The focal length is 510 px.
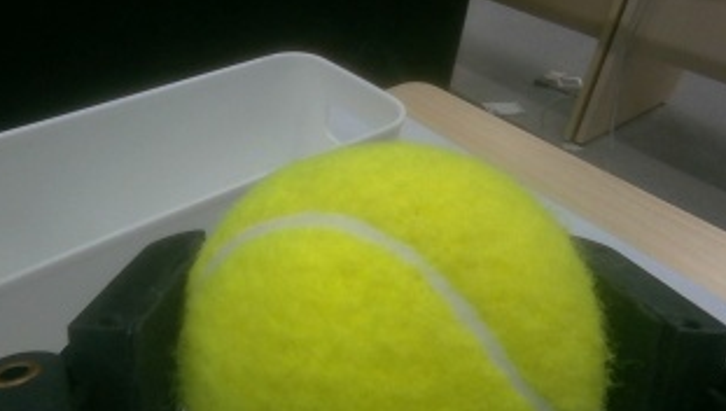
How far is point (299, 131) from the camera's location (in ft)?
1.046

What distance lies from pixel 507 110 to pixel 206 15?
116.0 centimetres

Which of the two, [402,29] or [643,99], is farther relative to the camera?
[643,99]

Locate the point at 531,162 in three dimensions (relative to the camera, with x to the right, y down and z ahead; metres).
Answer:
(0.139, -0.035, 0.434)

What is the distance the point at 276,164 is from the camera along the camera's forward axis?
32.6cm

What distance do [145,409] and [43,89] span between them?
3.656 feet

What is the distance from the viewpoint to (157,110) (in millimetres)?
253

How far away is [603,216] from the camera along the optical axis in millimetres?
380

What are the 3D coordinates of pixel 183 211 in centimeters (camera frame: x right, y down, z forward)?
(-6.6, 0.2, 18.1)

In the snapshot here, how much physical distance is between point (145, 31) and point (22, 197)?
935 millimetres

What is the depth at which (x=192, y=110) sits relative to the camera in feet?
0.875

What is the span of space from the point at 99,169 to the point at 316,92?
126 millimetres

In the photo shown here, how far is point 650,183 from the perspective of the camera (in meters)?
1.580

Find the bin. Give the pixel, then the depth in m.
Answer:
(45, 230), 0.237 m

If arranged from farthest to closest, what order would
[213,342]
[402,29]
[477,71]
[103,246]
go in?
[477,71], [402,29], [103,246], [213,342]

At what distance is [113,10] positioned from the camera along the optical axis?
0.976m

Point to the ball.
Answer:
(393, 328)

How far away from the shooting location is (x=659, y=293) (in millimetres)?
78

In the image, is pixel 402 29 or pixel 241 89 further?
pixel 402 29
